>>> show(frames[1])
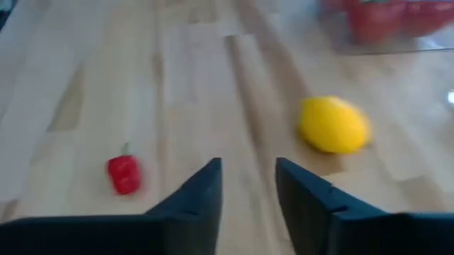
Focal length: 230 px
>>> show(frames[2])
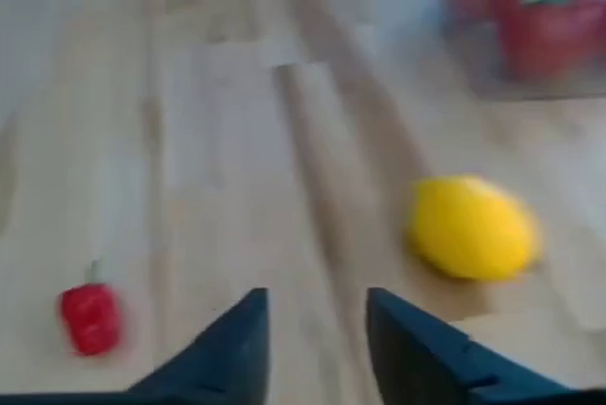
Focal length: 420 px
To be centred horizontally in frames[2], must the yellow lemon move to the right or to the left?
left
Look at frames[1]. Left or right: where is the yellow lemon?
right
